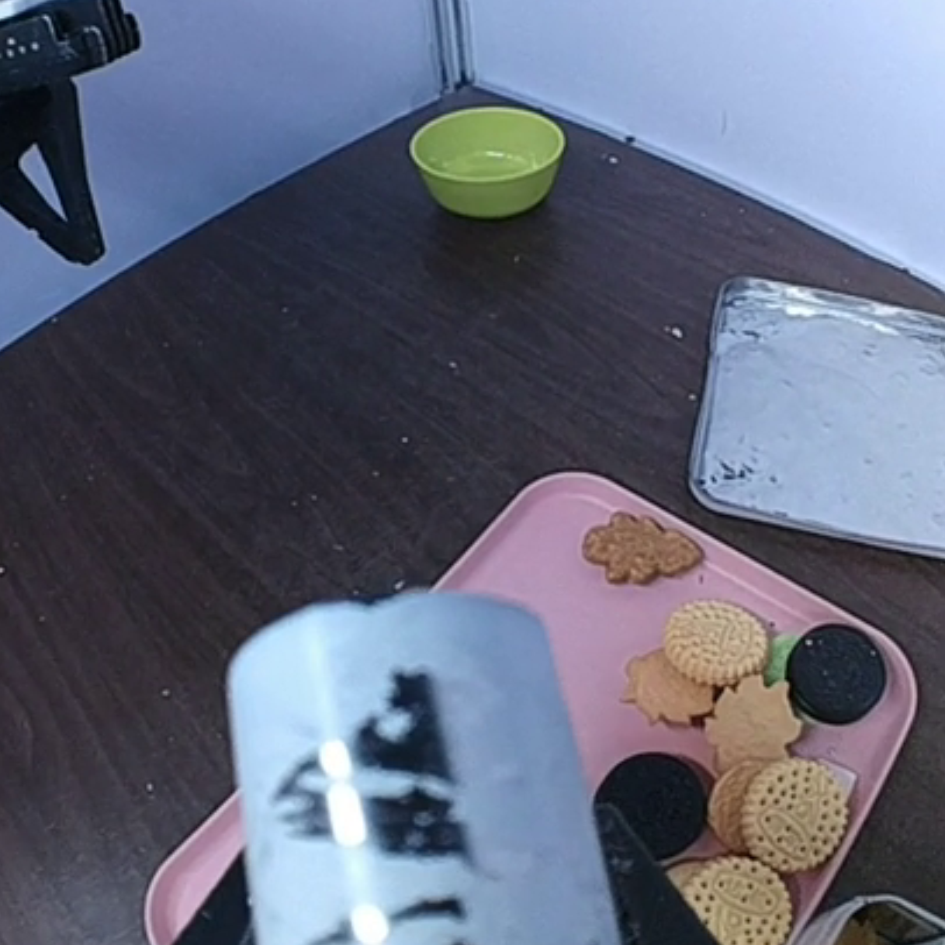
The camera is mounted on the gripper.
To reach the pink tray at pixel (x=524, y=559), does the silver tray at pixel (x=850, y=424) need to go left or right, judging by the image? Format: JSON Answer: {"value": "left"}
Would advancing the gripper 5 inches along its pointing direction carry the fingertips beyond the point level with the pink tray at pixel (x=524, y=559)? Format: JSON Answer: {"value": false}
